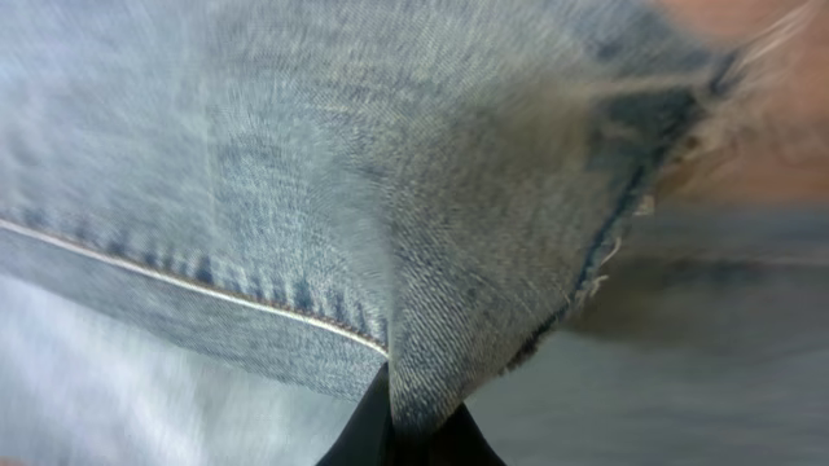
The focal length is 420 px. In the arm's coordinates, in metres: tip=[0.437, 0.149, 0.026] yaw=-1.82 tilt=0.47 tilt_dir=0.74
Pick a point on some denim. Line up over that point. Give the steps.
Denim: pixel (324, 183)
Going straight down, the gripper lands at: (453, 331)
Offset right in the picture ≈ -0.046 m
Offset up in the picture ≈ 0.042 m
Picture right, in the arm's axes = (cos(yaw), sin(yaw)) = (cos(-1.82), sin(-1.82)) = (-0.247, -0.969)
Picture up, in the arm's axes = (-sin(yaw), cos(yaw)) = (0.969, -0.247)
Move = offset right × picture right + offset up × picture up = -0.046 × (-0.247, -0.969) + 0.042 × (0.969, -0.247) = (0.052, 0.034) m
Goal = tip + move = (0.437, 0.149) + (0.052, 0.034) = (0.489, 0.183) m
Length of the move = √(0.052² + 0.034²) = 0.062 m
Already lined up (within 0.02 m)? 0.062 ≥ 0.02, so no
